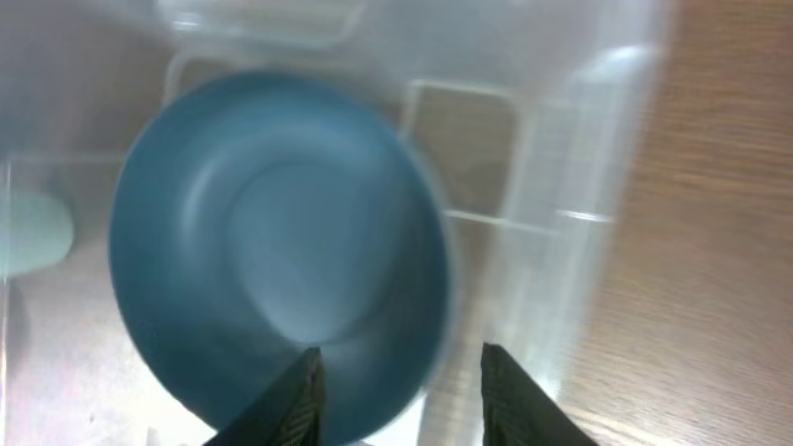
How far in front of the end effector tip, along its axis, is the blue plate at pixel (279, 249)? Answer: 162 mm
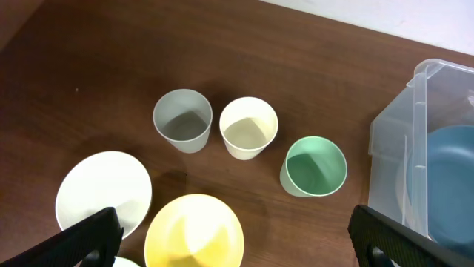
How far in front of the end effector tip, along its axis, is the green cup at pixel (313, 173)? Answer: 236 mm
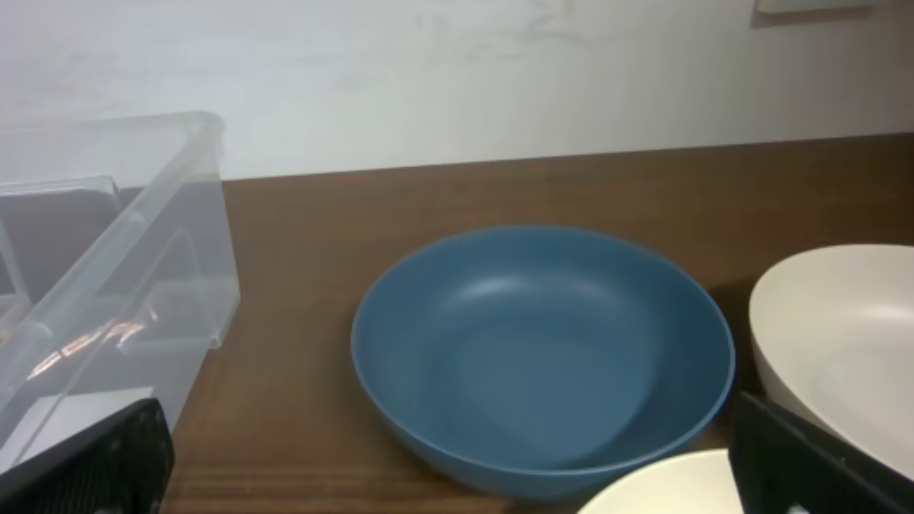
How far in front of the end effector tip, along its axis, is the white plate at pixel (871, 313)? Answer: 216 mm
